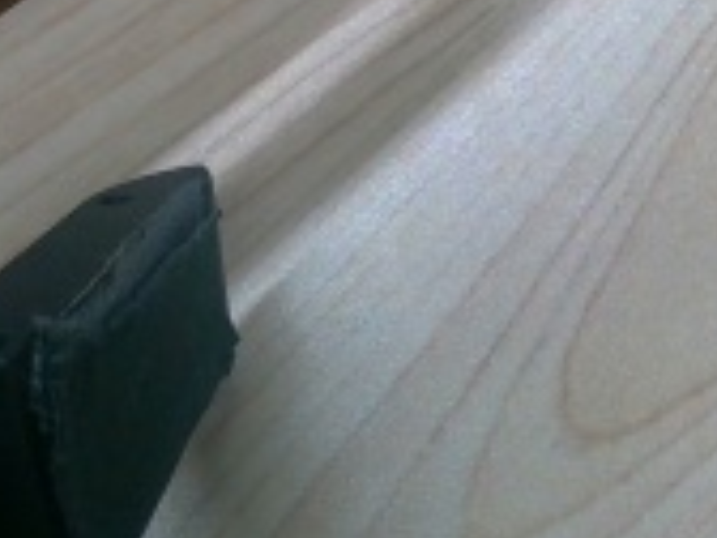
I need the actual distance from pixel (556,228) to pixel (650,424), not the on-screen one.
25 mm
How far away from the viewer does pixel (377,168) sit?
114 mm
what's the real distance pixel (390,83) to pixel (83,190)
40 mm
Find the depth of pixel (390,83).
119 mm
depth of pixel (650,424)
98 mm
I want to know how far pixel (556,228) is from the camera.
108 mm
